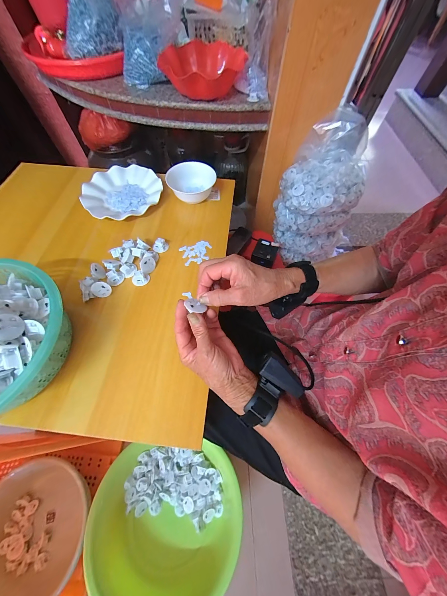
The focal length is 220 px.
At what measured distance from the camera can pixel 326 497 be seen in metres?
0.252

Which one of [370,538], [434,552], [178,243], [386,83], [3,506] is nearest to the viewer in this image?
[434,552]

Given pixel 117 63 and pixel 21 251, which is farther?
pixel 117 63

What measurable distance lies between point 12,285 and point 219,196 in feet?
1.467

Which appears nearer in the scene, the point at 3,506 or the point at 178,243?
the point at 178,243

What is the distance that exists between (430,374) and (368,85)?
702 mm

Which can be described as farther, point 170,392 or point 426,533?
point 170,392

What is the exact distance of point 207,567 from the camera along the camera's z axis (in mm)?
513

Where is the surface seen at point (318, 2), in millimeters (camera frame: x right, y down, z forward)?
(182, -562, 411)

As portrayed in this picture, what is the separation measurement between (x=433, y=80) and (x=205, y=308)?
7.386 feet

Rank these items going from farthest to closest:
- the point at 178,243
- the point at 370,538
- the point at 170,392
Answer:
the point at 178,243, the point at 170,392, the point at 370,538

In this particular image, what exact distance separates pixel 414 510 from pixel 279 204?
2.320 feet

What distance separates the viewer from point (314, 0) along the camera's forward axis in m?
0.407

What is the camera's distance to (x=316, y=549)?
2.057 ft

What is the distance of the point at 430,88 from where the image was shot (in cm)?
141.1

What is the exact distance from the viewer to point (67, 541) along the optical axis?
1.917ft

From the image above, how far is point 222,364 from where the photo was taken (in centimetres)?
29.1

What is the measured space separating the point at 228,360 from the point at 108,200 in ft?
1.601

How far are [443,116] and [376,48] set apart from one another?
1526 millimetres

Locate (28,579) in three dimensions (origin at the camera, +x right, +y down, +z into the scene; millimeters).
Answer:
(-492, 709, 543)

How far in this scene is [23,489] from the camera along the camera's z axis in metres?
0.628

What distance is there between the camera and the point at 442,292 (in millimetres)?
195

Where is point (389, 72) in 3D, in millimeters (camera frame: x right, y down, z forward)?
(395, -538, 513)
